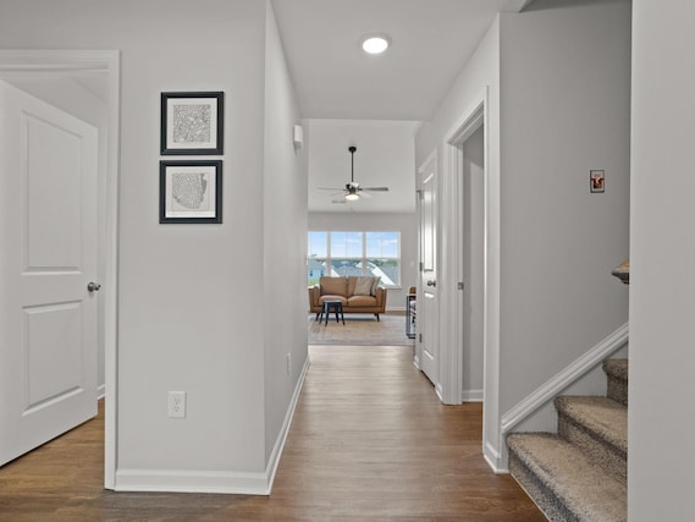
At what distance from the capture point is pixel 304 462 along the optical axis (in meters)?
2.34

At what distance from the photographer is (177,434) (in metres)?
2.04

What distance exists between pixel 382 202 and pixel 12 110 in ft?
26.1

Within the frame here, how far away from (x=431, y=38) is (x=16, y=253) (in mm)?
2600

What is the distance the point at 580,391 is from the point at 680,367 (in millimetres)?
1434

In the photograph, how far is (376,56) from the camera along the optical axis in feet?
9.40

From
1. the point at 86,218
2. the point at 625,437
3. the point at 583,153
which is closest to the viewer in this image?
the point at 625,437

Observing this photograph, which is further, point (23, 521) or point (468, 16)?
point (468, 16)

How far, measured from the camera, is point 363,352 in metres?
5.38

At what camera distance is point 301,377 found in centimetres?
388

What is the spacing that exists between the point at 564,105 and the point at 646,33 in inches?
48.9

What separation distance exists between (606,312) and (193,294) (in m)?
2.05

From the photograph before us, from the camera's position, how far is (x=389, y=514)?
6.09 feet

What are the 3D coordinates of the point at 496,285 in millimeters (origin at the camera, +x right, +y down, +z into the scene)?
(773, 127, 2324)

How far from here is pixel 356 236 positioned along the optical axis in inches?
436

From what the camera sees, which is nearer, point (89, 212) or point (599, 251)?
point (599, 251)

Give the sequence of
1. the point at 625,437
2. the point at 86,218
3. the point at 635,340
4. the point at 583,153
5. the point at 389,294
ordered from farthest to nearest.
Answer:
the point at 389,294, the point at 86,218, the point at 583,153, the point at 625,437, the point at 635,340

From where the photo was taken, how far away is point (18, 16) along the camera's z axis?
2.07 metres

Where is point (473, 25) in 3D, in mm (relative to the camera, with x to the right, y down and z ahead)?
(689, -1291, 2452)

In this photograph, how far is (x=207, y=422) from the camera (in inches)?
80.3

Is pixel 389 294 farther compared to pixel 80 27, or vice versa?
pixel 389 294

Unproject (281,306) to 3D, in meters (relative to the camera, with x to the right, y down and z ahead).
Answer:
(-0.39, 0.27, 2.64)

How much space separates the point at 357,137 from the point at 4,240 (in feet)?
14.1
